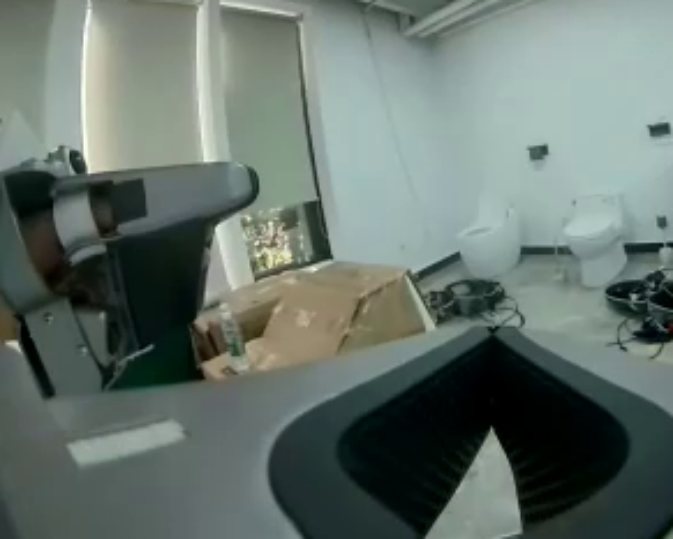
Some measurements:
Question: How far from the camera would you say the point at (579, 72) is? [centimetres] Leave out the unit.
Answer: 200.7

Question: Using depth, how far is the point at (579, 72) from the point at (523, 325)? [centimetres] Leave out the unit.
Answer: 208.8

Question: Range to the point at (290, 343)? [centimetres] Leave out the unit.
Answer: 155.7

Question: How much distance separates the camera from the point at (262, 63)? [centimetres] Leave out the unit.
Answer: 252.3

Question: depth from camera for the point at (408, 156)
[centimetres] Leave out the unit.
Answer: 315.4

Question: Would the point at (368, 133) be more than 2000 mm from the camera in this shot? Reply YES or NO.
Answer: YES.

